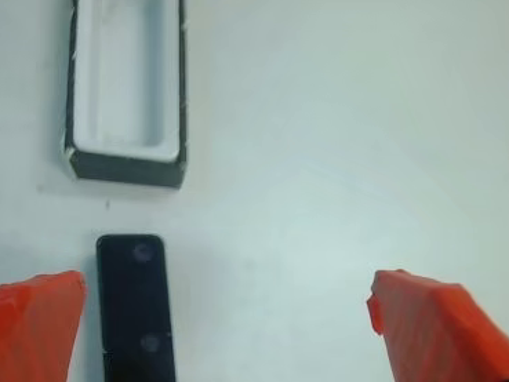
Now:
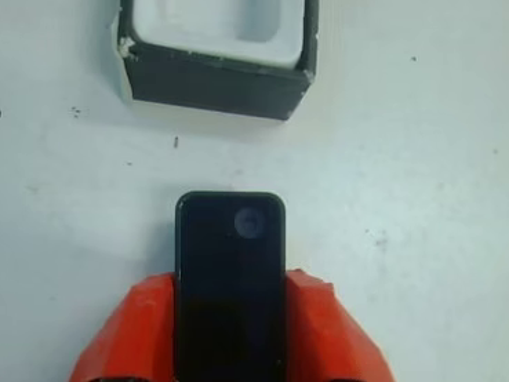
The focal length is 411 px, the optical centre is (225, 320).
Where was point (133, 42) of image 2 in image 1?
[74, 149]
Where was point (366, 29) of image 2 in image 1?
[228, 131]
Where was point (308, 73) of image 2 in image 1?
[184, 164]
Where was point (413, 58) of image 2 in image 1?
[260, 148]
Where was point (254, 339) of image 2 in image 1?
[157, 323]
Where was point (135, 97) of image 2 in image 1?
[79, 177]
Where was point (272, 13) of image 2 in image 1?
[160, 129]
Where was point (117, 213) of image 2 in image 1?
[68, 249]
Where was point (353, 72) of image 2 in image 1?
[221, 158]
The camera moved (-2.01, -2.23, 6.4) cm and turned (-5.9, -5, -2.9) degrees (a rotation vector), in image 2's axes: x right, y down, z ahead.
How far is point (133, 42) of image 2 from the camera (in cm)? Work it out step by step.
Match in image 1: (74, 149)
Lens distortion: small
Without the rotation = (74, 149) rotated by (5.9, 5, 2.9) degrees = (117, 96)
Parallax in y = 96 − 42 = 54 px
Pixels from centre = 96 − 320 = -224 px
Depth = (focal length × move down − pixels from centre × move ahead) ÷ parallax = (411 × (-2.23) − (-224) × 6.4) ÷ 54 = (-916.53 − (-1433.6)) ÷ 54 = 517.07 ÷ 54 = 9.6 cm
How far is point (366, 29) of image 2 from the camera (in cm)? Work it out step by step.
Match in image 1: (228, 131)
Lens distortion: small
Without the rotation = (228, 131) rotated by (5.9, 5, 2.9) degrees = (276, 77)
Parallax in x = 276 − 366 = -90 px
Pixels from centre = 276 − 225 = 51 px
Depth = (focal length × move right − pixels from centre × move ahead) ÷ parallax = (411 × (-2.01) − 51 × 6.4) ÷ (-90) = (-826.11 − 326.4) ÷ (-90) = -1152.51 ÷ (-90) = 12.8 cm
